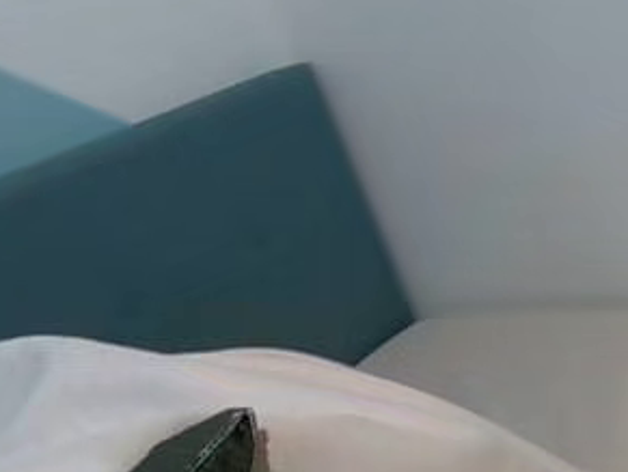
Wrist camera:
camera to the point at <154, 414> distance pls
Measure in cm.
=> 12.6 centimetres
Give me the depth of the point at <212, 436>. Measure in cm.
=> 9.4 centimetres
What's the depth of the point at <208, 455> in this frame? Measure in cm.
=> 9.1 centimetres
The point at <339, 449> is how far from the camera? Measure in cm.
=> 12.3 centimetres
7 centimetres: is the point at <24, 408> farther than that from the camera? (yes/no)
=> yes
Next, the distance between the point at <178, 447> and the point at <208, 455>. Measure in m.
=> 0.004 metres
